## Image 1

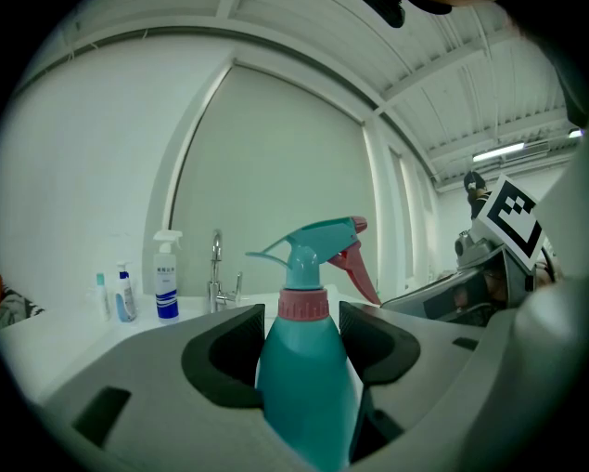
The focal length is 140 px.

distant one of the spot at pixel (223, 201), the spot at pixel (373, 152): spot at pixel (373, 152)
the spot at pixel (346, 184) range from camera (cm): 108.7
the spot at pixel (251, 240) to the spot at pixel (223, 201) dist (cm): 24.0
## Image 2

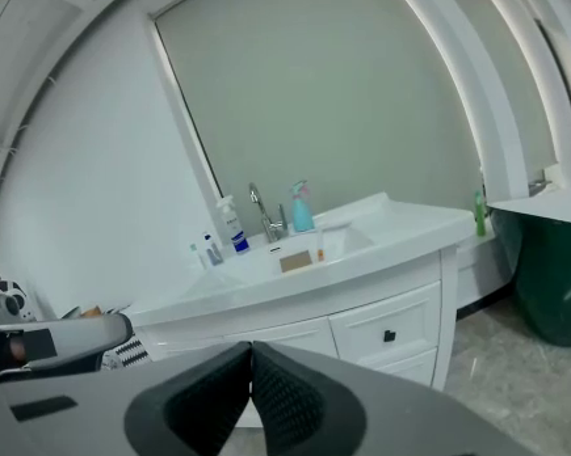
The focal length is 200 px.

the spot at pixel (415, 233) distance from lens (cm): 38.9
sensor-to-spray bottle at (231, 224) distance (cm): 80.1
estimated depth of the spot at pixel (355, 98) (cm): 95.9
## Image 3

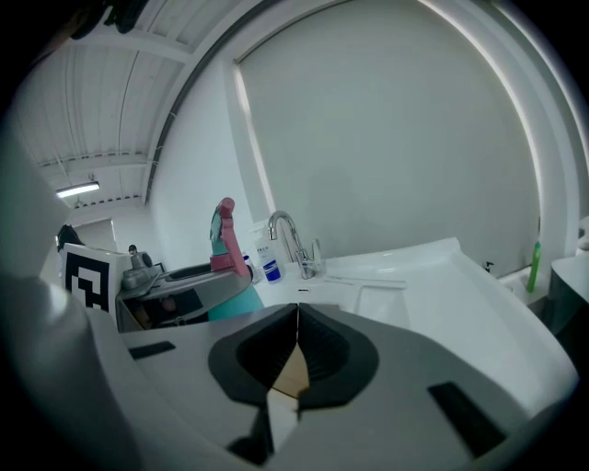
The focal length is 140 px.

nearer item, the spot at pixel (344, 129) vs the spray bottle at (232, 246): spray bottle at (232, 246)
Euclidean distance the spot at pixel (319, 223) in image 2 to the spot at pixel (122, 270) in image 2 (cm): 123.6
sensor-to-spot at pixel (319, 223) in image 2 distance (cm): 87.3
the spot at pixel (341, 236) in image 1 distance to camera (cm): 10.5
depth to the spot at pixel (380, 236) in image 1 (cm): 121.9
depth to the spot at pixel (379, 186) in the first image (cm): 125.0
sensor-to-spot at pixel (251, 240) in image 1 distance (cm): 69.6
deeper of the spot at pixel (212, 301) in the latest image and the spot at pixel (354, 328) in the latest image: spot at pixel (212, 301) in the latest image
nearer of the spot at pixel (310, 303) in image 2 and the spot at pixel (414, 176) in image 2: spot at pixel (310, 303) in image 2
